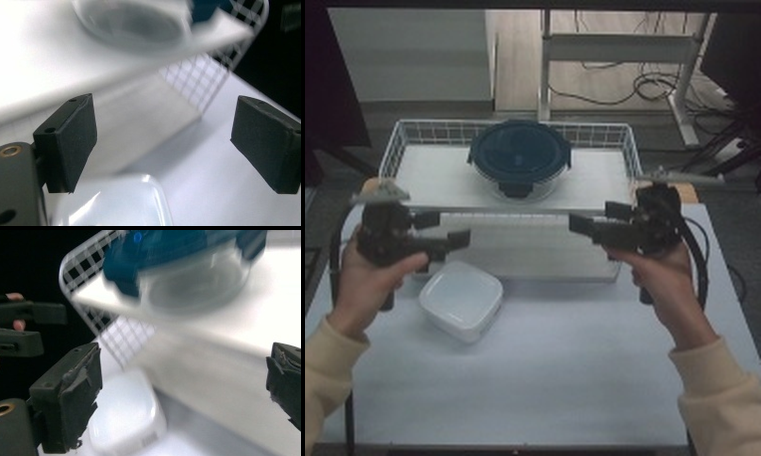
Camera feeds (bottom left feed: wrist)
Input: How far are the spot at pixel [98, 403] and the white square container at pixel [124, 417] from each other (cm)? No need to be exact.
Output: approximately 6 cm
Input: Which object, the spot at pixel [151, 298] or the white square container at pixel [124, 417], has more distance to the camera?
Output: the white square container at pixel [124, 417]
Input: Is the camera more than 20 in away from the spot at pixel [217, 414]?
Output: no
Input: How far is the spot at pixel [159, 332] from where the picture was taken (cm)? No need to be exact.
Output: approximately 51 cm
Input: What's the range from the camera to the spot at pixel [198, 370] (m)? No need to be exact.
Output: approximately 0.39 m
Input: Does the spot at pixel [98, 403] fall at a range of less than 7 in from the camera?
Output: no
